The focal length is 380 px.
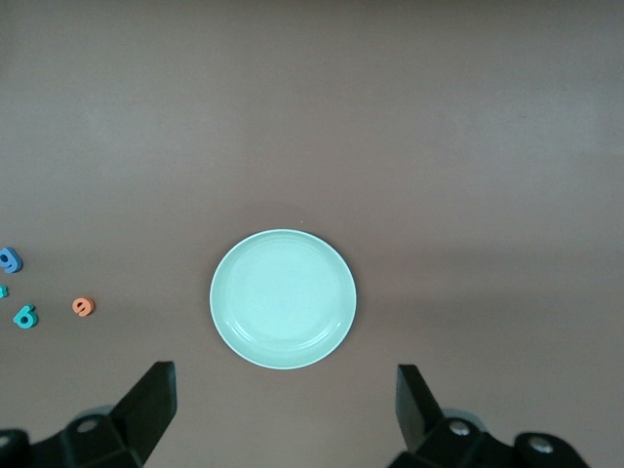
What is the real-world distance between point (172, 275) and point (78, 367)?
202mm

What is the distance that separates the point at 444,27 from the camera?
1.594 feet

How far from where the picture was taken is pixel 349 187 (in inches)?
20.28

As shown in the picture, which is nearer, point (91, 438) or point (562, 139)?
point (91, 438)

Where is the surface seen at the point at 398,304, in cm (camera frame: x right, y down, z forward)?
(12.0, 9.9, 54.1)

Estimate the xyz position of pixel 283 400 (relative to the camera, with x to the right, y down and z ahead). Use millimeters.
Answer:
(-47, 246, 563)

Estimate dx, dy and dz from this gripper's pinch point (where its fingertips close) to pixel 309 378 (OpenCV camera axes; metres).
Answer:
(0.004, 0.152, 0.394)

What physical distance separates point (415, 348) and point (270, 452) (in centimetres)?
27.5

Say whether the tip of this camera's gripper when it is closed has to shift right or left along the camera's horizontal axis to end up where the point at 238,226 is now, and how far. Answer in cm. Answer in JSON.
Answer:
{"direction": "left", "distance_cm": 9.4}

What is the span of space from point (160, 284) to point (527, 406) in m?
0.576

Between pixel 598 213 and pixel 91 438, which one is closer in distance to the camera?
pixel 91 438

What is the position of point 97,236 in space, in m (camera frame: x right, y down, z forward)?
(-0.302, 0.001, 0.520)

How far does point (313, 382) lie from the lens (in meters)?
0.559

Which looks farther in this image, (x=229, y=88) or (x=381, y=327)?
(x=381, y=327)

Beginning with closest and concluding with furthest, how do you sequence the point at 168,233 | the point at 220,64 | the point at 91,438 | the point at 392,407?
1. the point at 91,438
2. the point at 220,64
3. the point at 168,233
4. the point at 392,407

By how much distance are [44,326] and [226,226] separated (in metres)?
0.305

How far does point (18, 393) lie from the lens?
0.555 metres

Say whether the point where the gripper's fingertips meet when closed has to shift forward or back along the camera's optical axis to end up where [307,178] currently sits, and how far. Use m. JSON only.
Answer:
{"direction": "forward", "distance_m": 0.349}

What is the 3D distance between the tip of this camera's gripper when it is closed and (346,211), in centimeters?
37.2

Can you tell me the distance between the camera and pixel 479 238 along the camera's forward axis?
52.9 centimetres

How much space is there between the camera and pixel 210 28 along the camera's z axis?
0.482 metres

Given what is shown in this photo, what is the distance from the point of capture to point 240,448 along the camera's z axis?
57.5 cm

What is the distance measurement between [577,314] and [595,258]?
8.5 cm

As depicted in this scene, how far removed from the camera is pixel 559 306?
545mm

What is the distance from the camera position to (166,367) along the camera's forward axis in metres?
0.142

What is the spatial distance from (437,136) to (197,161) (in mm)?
324

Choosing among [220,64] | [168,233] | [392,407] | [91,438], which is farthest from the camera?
[392,407]
